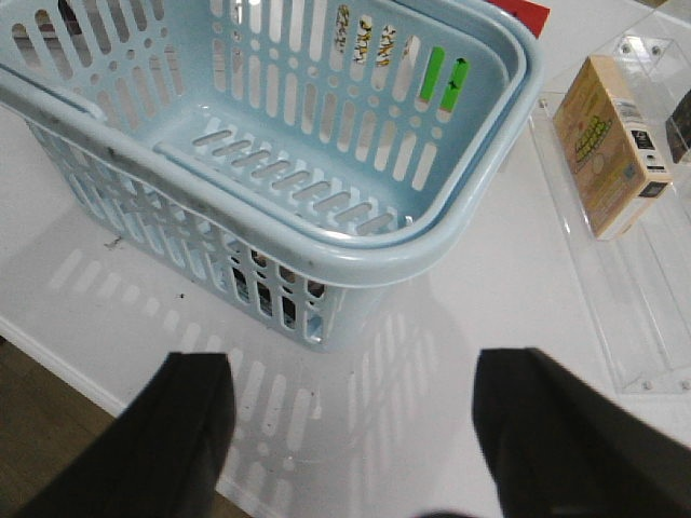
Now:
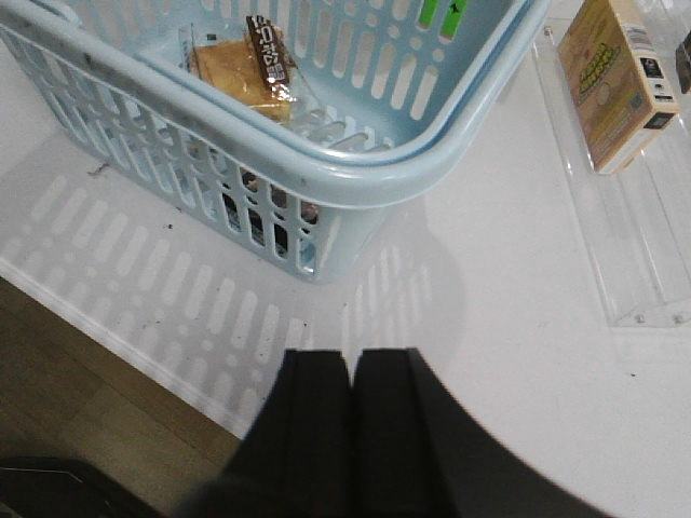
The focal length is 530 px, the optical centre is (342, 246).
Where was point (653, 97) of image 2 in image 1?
[646, 168]
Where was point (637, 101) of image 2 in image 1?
[631, 172]
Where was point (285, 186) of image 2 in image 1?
[293, 267]
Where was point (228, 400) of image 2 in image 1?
[235, 473]
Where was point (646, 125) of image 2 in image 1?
[640, 194]
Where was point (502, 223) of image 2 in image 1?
[505, 289]
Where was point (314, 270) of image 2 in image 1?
[321, 339]
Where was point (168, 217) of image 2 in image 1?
[179, 287]
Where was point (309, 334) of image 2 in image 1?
[316, 403]
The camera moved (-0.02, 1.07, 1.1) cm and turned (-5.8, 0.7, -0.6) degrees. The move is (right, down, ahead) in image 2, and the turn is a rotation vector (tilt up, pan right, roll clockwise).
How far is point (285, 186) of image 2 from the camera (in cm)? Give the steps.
Same point in image 1: (293, 267)
Lens distortion: small
With the camera's turn undone = (293, 267) rotated by (5.8, -0.7, 0.6) degrees = (286, 213)
Shift in y = 213 - 186 = 27 px
Pixels from centre = 213 - 246 = -33 px
Depth = (focal length · move down - pixels from centre · move ahead) / shift = (530 · 1.07 - (-33) · 1.1) / 27 = (567.1 - (-36.3)) / 27 = 603.4 / 27 = 22.3 cm
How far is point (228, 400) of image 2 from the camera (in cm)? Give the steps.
Same point in image 1: (235, 473)
Lens distortion: small
With the camera's turn undone = (235, 473) rotated by (5.8, -0.7, 0.6) degrees = (230, 411)
Shift in y = 411 - 400 = 11 px
Pixels from centre = 411 - 246 = 165 px
Depth = (focal length · move down - pixels from centre · move ahead) / shift = (530 · 1.07 - 165 · 1.1) / 11 = (567.1 - 181.5) / 11 = 385.6 / 11 = 35.1 cm
